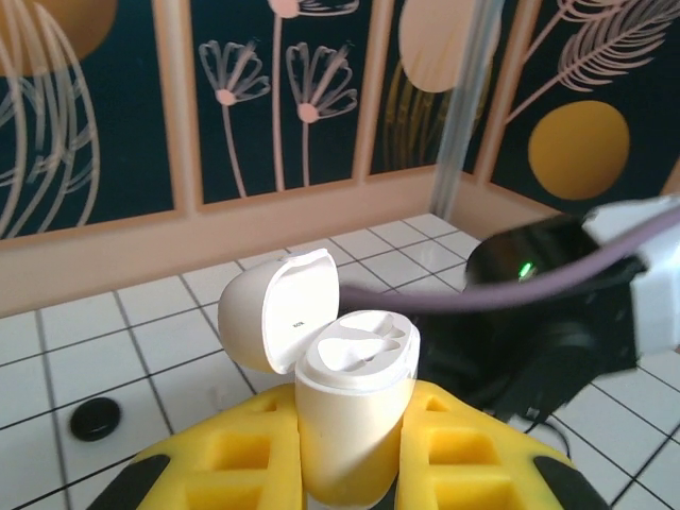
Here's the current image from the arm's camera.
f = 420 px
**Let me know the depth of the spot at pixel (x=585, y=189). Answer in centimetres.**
About 76.8 cm.

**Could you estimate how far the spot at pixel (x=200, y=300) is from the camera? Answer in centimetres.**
About 64.5 cm.

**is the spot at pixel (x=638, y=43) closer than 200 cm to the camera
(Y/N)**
Y.

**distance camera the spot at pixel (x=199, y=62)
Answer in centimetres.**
About 57.3 cm.

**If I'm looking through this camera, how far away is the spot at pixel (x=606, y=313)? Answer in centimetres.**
About 18.3 cm.

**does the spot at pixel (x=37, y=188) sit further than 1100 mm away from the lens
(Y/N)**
N.

